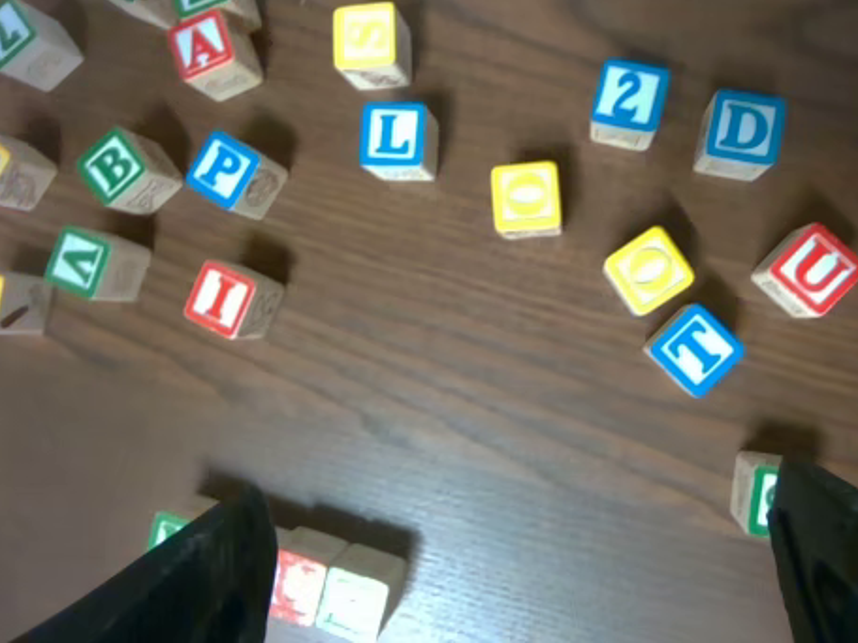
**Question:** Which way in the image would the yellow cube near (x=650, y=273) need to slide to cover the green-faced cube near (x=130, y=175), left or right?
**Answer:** Left.

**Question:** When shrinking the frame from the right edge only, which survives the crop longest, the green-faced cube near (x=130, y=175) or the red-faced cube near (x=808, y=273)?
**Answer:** The green-faced cube.

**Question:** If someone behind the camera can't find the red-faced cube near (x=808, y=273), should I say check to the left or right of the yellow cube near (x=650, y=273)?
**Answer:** Right.

